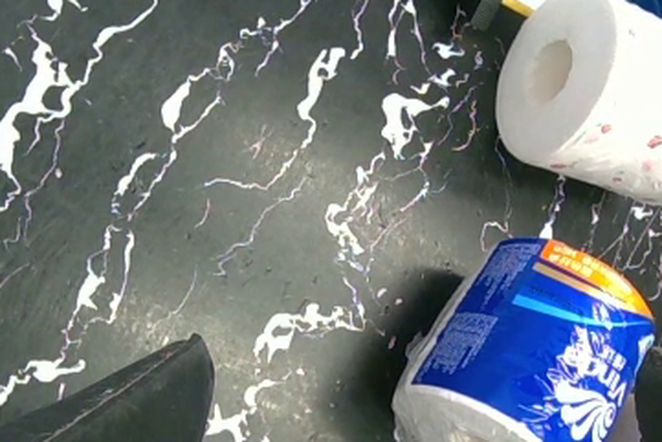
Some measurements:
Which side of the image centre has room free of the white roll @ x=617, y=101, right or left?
left
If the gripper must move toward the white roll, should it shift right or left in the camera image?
right
